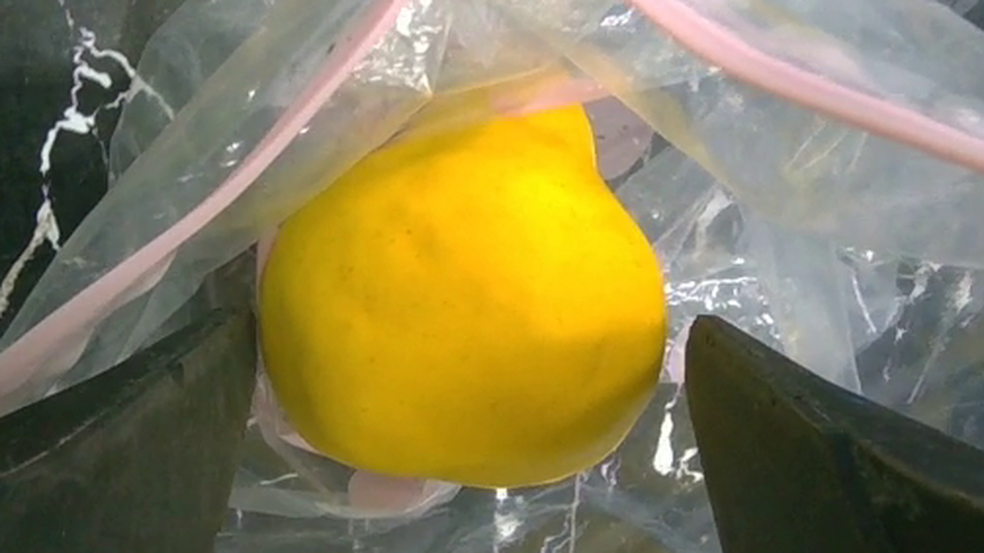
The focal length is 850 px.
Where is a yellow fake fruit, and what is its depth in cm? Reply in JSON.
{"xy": [462, 307], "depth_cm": 13.4}
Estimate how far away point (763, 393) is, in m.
0.108
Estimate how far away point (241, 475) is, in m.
0.189
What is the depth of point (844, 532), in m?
0.085
